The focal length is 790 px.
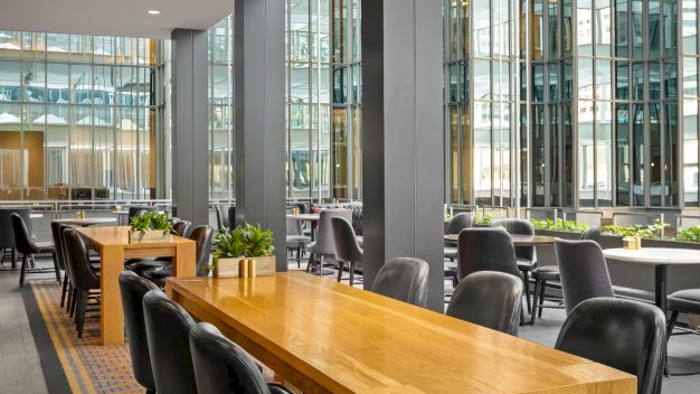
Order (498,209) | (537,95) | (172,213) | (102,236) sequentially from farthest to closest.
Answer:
(537,95) > (498,209) > (172,213) > (102,236)

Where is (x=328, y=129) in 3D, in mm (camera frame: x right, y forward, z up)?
(-588, 21385, 1825)

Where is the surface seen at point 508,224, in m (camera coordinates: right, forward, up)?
(1.75, 8.80, -0.30)

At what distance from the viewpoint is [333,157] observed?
70.4 feet

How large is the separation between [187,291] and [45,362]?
103 inches

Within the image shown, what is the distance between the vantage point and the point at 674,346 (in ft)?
20.8

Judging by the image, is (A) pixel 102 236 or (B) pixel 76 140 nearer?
(A) pixel 102 236

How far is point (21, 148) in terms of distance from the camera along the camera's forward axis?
784 inches

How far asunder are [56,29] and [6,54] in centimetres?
1011

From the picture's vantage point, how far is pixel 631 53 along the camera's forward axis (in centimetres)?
1876

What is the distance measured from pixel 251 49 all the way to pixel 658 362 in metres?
6.28

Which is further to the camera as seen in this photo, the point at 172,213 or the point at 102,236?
the point at 172,213

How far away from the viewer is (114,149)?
21.5 meters

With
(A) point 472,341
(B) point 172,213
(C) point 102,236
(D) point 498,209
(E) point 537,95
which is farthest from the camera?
(E) point 537,95

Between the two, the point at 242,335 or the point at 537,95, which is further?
the point at 537,95

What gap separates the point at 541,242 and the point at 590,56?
474 inches

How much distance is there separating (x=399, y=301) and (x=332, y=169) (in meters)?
18.1

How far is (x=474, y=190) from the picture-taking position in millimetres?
18932

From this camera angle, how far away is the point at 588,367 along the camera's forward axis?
7.25ft

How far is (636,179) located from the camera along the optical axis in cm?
1898

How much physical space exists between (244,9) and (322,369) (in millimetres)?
6235

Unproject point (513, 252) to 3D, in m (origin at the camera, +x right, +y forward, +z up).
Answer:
(1.43, 6.94, -0.48)

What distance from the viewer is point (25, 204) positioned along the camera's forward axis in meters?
15.9
